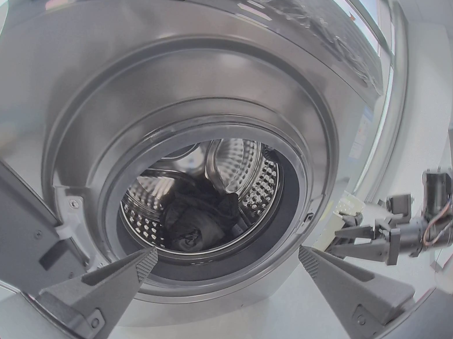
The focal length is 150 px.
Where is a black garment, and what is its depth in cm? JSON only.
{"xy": [198, 217], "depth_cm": 40.3}
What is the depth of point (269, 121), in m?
0.157
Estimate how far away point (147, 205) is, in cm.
46.8
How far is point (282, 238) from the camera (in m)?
0.280
